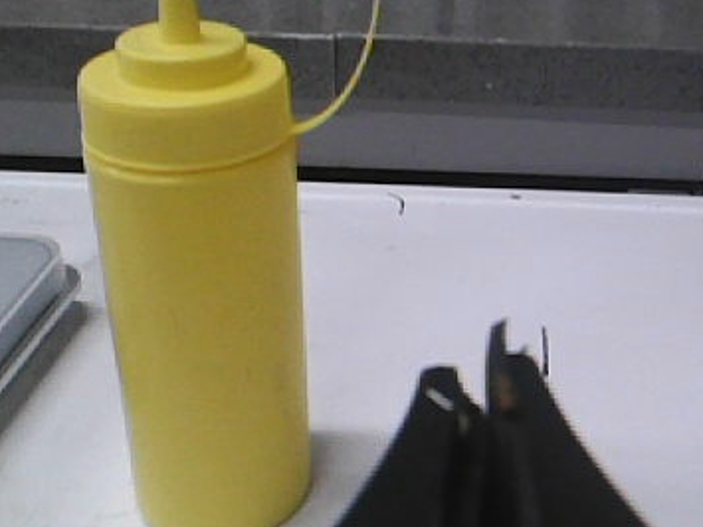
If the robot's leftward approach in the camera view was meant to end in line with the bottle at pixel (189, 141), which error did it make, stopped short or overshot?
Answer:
stopped short
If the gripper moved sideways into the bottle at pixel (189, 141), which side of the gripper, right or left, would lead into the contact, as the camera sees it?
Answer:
left
